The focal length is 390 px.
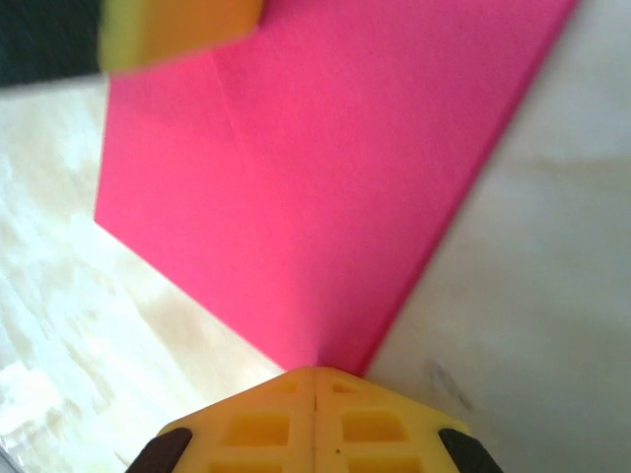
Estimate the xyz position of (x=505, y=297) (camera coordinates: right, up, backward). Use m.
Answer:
(0.033, -0.010, -0.067)

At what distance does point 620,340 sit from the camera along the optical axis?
0.060 metres

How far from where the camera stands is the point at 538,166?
0.060 meters

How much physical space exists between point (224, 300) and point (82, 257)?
0.207ft

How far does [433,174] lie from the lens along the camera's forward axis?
0.223ft

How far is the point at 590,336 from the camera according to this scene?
0.062m

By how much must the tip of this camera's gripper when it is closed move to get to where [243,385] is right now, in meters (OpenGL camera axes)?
(-0.021, -0.005, -0.013)

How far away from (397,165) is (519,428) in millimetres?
54

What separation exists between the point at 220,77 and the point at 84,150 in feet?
0.191

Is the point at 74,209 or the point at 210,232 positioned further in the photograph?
the point at 74,209

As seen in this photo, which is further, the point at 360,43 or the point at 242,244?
the point at 242,244

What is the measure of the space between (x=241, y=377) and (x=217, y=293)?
0.081ft

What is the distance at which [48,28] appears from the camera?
42 millimetres

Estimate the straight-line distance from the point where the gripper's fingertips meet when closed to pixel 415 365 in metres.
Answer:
0.027

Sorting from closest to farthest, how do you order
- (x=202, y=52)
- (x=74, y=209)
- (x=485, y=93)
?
(x=485, y=93) < (x=202, y=52) < (x=74, y=209)

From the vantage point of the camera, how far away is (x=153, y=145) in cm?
10.0

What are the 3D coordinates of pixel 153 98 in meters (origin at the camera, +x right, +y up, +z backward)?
(-0.040, 0.035, -0.096)

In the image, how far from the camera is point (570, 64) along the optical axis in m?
0.055

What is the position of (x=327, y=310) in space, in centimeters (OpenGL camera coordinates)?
(0.3, -1.6, -8.6)

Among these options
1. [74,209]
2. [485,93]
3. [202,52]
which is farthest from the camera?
[74,209]

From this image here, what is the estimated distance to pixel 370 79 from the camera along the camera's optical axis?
0.069m

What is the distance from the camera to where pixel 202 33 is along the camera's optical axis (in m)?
0.061

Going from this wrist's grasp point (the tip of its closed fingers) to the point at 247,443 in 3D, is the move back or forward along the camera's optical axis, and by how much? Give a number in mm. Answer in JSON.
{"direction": "back", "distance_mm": 23}

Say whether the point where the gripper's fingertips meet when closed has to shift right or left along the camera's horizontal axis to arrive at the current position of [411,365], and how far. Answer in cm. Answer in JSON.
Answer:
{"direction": "right", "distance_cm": 1.9}

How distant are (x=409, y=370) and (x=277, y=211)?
4.4cm

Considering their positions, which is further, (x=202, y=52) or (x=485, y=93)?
(x=202, y=52)
